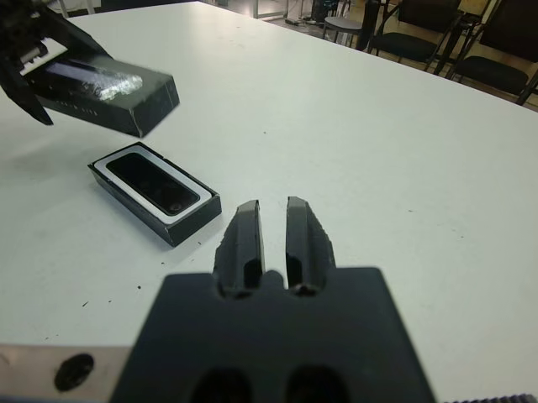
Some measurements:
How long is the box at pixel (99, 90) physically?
12.1 cm.

